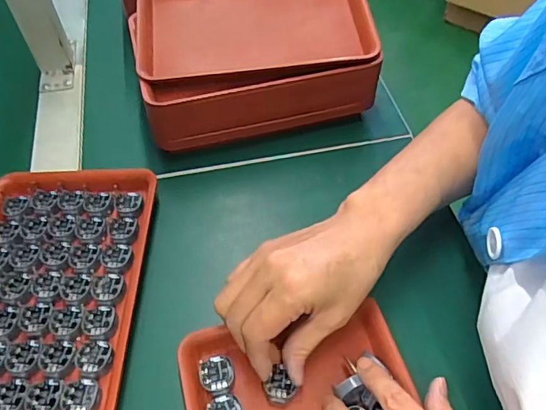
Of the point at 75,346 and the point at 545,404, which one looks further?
the point at 75,346

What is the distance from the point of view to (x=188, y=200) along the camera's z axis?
1.544 feet

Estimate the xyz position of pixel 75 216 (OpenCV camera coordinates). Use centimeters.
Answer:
(-18.4, 1.1, 44.5)

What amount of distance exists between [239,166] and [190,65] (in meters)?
0.110

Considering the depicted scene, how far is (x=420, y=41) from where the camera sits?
179.7cm

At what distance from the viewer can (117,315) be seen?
0.386m

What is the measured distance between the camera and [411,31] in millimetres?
1796

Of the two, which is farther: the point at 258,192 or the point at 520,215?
the point at 258,192

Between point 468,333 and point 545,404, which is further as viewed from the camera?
point 468,333

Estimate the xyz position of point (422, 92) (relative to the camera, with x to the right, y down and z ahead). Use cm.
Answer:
(50.7, -38.2, 166.4)

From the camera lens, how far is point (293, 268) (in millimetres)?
313

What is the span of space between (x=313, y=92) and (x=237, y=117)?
8.0 centimetres

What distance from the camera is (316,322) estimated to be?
331 millimetres

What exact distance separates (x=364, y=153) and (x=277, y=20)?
0.171 meters

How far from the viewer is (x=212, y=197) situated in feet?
1.554

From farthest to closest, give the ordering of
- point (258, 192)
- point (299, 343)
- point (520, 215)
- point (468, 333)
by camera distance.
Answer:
point (258, 192) → point (468, 333) → point (299, 343) → point (520, 215)

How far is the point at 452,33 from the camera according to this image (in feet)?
5.868

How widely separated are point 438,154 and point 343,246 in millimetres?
118

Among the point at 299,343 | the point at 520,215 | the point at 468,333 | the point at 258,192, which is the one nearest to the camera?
the point at 520,215

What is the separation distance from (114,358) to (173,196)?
16.7 centimetres

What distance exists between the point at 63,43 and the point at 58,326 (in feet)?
1.159

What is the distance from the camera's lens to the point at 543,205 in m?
0.272

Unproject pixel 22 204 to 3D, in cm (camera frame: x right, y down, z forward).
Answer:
(-23.7, 0.0, 45.5)
